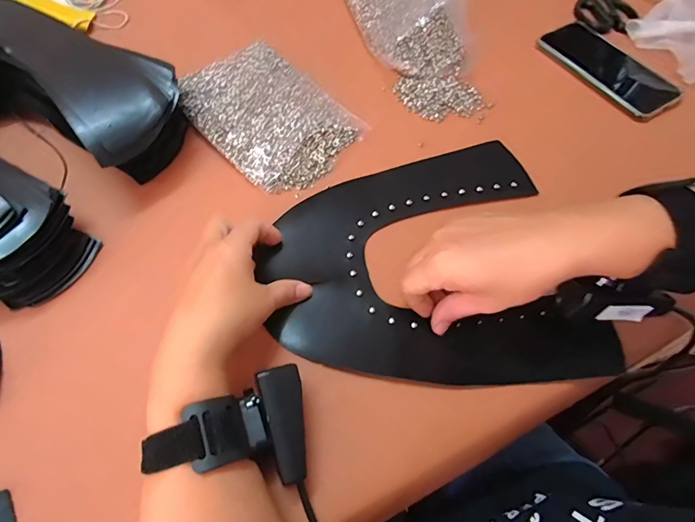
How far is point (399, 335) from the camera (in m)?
0.349
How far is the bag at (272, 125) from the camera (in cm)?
42.2
